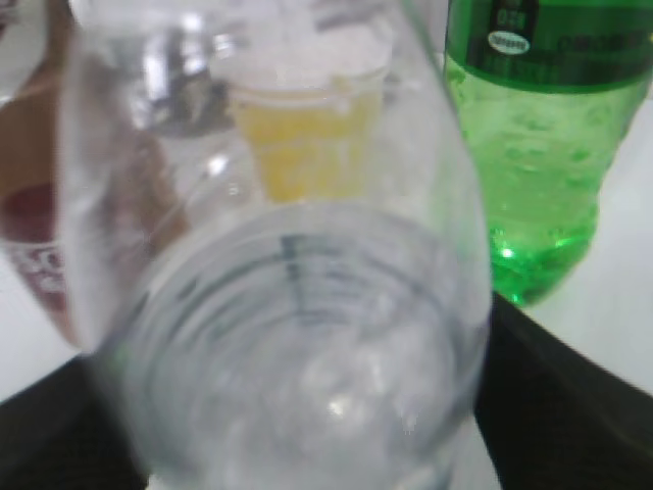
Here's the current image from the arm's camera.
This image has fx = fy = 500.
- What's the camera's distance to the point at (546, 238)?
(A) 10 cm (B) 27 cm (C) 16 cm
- (C) 16 cm
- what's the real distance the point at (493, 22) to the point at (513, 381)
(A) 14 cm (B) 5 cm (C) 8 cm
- (C) 8 cm
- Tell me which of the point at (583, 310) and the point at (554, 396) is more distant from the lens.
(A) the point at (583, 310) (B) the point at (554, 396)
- (A) the point at (583, 310)
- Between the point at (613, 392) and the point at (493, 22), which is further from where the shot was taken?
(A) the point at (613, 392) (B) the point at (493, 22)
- (B) the point at (493, 22)
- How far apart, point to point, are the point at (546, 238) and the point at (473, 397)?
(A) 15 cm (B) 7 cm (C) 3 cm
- (B) 7 cm
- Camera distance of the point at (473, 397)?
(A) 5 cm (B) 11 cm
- (B) 11 cm
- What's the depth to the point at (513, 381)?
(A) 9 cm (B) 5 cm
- (A) 9 cm
